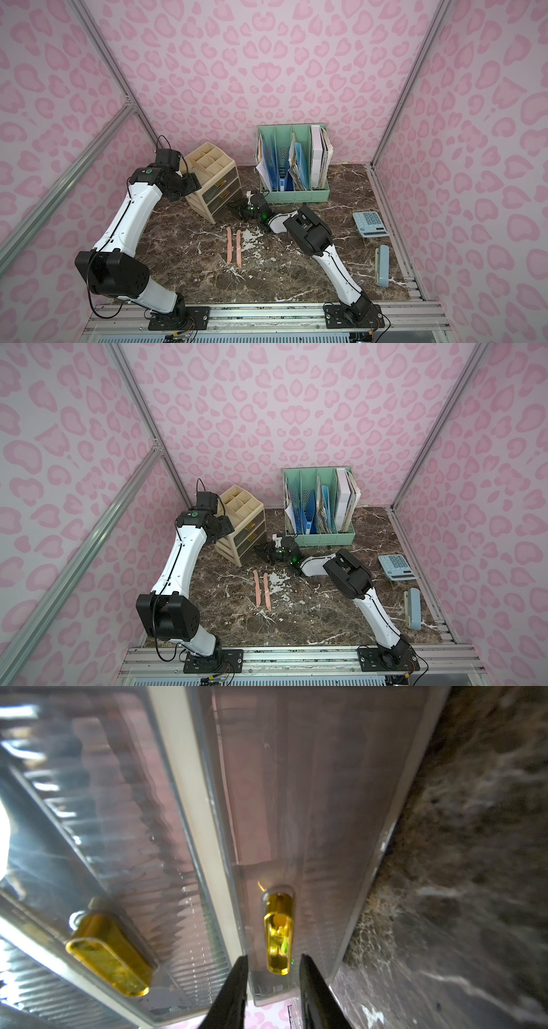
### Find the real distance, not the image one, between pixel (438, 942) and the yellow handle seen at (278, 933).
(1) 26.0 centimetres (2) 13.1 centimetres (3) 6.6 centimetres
3

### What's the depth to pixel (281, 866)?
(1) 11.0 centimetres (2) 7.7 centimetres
2

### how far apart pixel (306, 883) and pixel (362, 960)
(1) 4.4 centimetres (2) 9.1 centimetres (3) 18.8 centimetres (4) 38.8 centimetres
2

